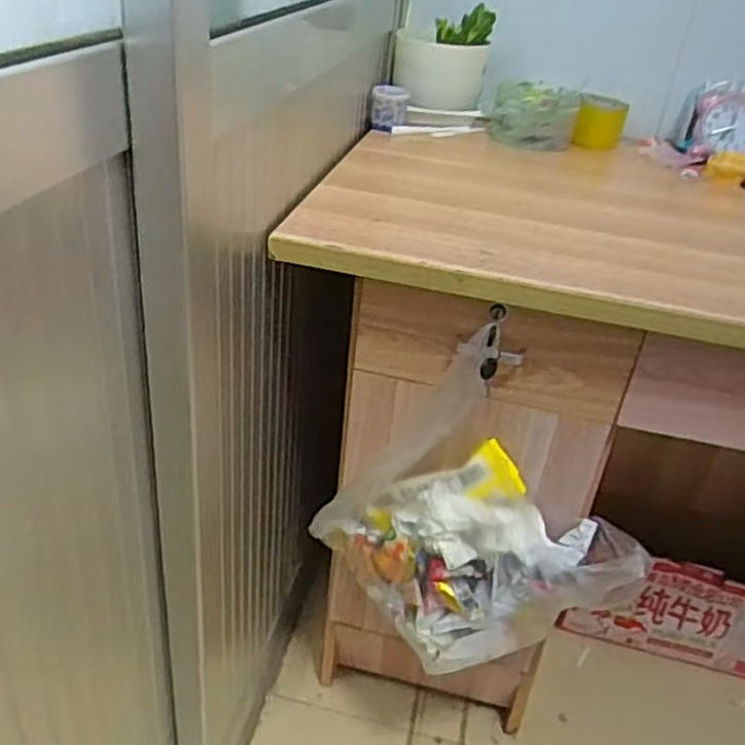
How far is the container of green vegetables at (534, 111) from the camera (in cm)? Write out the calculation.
Endpoints: (490, 115), (577, 115)
Real span ≈ 12.3 cm
Apparent span = 577 − 490 = 87 px
Focal length ≈ 740 px
Depth = focal length × real span ÷ apparent span = 740 × 12.3 ÷ 87 = 104.6 cm
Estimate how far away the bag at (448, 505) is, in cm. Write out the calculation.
Endpoints: (461, 343), (628, 602)
Real span ≈ 31.8 cm
Apparent span = √((628 − 461)² + (602 − 343)²) = 308 px
Depth = focal length × real span ÷ apparent span = 740 × 31.8 ÷ 308 = 76.4 cm
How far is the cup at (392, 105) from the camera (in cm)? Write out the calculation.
Endpoints: (389, 84), (389, 132)
Real span ≈ 6.5 cm
Apparent span = 132 − 84 = 48 px
Depth = focal length × real span ÷ apparent span = 740 × 6.5 ÷ 48 = 100.2 cm
